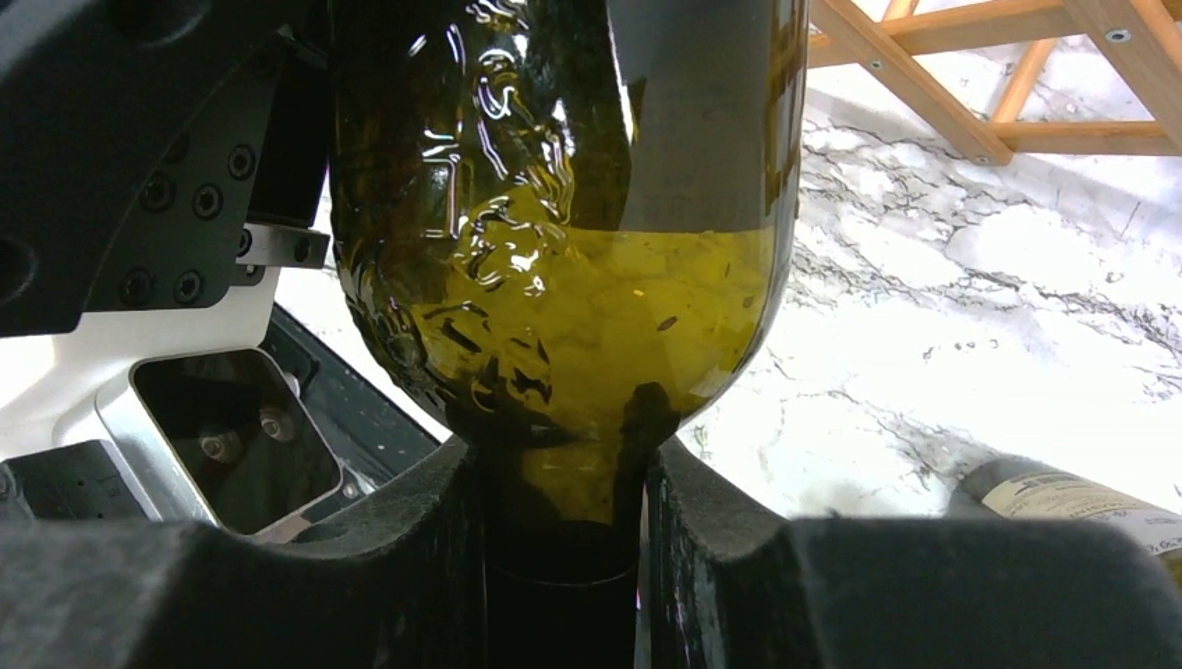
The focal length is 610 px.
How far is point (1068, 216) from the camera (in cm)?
35.0
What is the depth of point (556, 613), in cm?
11.5
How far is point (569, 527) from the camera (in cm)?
10.9
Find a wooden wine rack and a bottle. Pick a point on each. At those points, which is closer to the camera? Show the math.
Wooden wine rack: pixel (905, 35), depth ≈ 28.7 cm
Bottle: pixel (563, 163), depth ≈ 8.2 cm
Depths: 8.2 < 28.7
Closer: bottle
